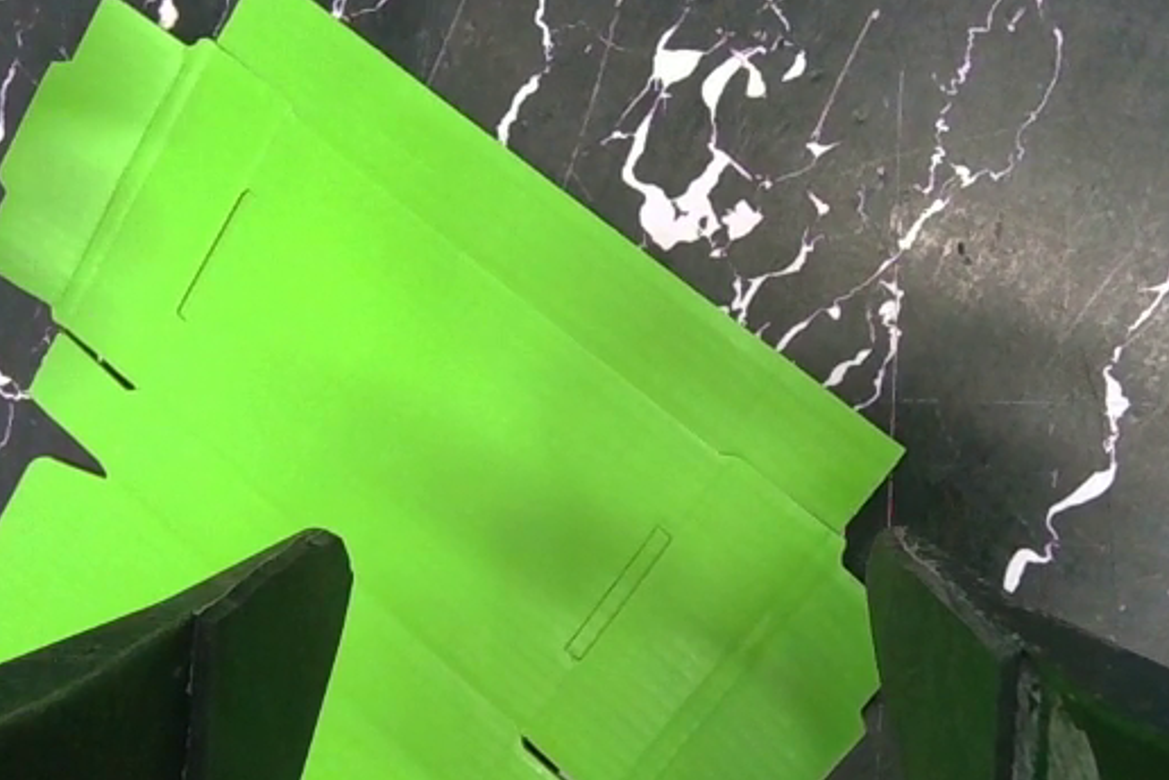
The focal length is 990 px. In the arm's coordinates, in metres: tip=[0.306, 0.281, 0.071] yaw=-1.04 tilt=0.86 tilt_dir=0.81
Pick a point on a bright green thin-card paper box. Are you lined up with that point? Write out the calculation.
Bright green thin-card paper box: at (379, 357)
Going straight down, the gripper lands at: (694, 508)
Error right in the picture ≈ -0.072 m
Error up in the picture ≈ 0.032 m
Picture right, in the arm's axes = (cos(yaw), sin(yaw)) = (cos(-1.04), sin(-1.04)) = (0.506, -0.862)
Picture up, in the arm's axes = (-sin(yaw), cos(yaw)) = (0.862, 0.506)
Move = error right · picture right + error up · picture up = -0.072 · (0.506, -0.862) + 0.032 · (0.862, 0.506) = (-0.009, 0.078) m
Target = tip + move = (0.306, 0.281) + (-0.009, 0.078) = (0.297, 0.359) m
Distance to move = √((-0.009)² + 0.078²) = 0.079 m
Lined up (within 0.02 m)? 0.079 ≥ 0.02, so no
